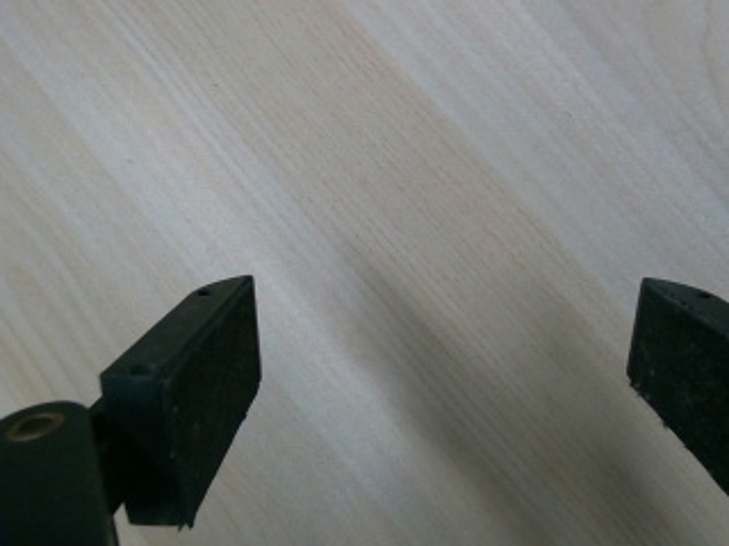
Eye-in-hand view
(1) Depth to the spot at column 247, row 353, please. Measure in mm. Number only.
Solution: 92
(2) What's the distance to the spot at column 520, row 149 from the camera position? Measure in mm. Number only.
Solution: 126
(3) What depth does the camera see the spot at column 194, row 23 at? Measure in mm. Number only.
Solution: 146
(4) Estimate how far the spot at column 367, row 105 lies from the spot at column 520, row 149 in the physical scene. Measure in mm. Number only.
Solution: 43
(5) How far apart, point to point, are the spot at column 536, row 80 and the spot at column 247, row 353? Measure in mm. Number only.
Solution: 98
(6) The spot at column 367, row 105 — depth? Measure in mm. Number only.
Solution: 135
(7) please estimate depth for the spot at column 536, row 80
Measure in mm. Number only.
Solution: 125
